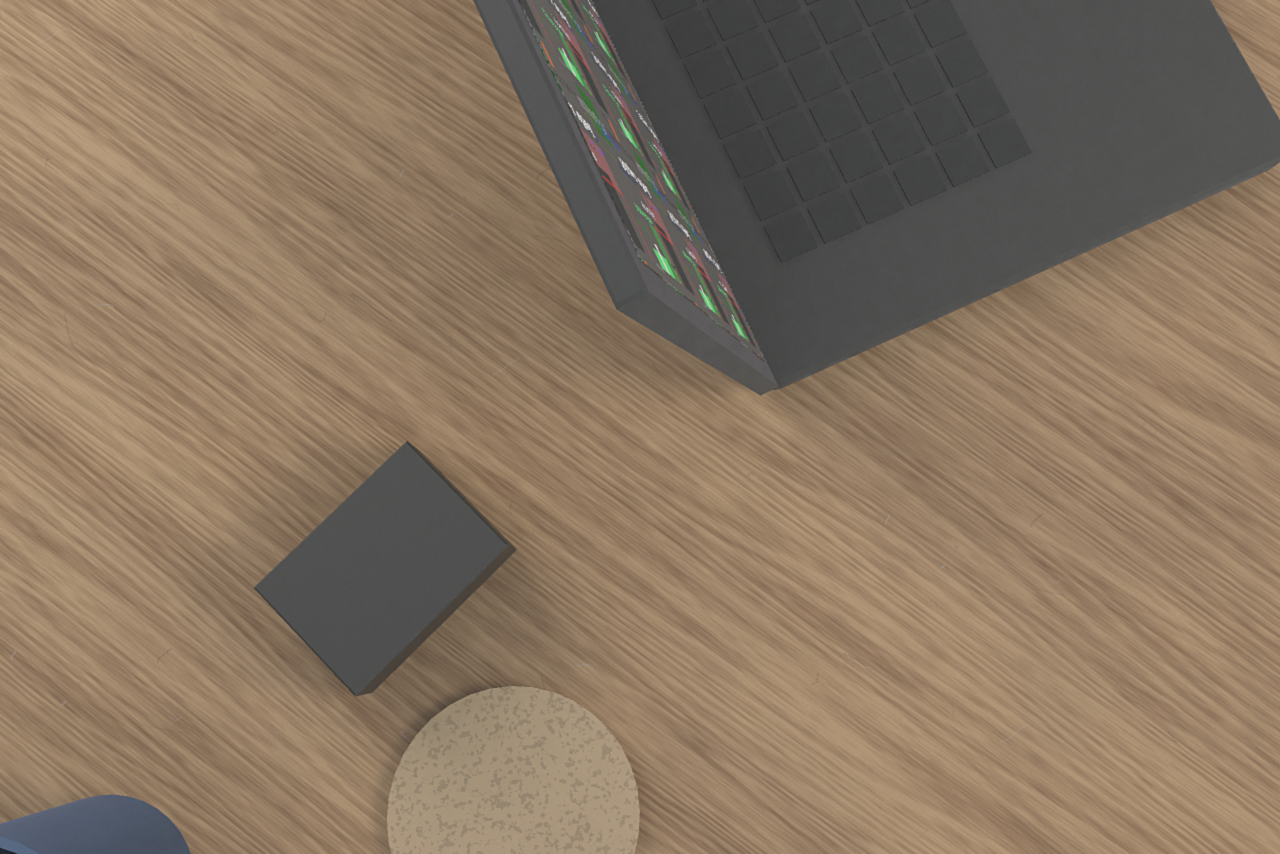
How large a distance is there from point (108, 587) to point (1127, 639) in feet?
1.292

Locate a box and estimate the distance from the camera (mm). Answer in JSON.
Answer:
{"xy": [385, 570], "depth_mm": 430}

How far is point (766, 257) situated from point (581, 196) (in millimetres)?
222

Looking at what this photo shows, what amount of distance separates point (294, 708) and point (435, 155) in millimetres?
228

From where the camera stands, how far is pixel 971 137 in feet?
1.553

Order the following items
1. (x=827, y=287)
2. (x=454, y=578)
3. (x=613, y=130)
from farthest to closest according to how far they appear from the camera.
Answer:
(x=827, y=287), (x=454, y=578), (x=613, y=130)

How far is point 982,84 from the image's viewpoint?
18.79 inches

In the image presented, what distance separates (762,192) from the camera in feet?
1.542

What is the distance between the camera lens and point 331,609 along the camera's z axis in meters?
0.428

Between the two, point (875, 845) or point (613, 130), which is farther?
point (875, 845)

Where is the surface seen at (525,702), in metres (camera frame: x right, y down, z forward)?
(-0.043, 0.104, 0.446)

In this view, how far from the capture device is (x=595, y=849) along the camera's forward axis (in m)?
0.436

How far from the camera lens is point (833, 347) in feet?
1.510

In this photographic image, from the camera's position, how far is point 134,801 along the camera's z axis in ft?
1.443

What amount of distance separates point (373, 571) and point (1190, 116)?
0.368 m

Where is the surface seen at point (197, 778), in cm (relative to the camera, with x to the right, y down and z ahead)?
(-16.7, 13.3, 44.6)

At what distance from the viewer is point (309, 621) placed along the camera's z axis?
42.7 cm

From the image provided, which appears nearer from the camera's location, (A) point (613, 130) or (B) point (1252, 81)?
(A) point (613, 130)
